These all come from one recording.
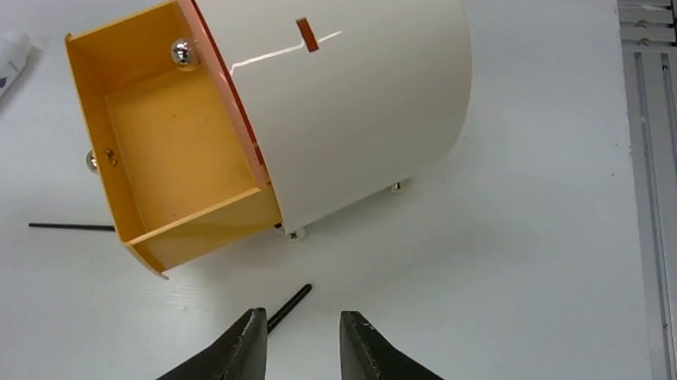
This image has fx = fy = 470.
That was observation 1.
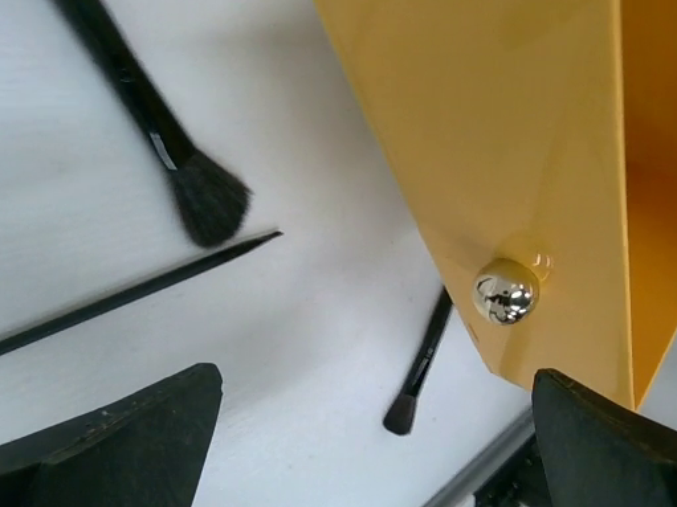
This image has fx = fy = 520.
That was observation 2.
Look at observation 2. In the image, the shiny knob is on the right.
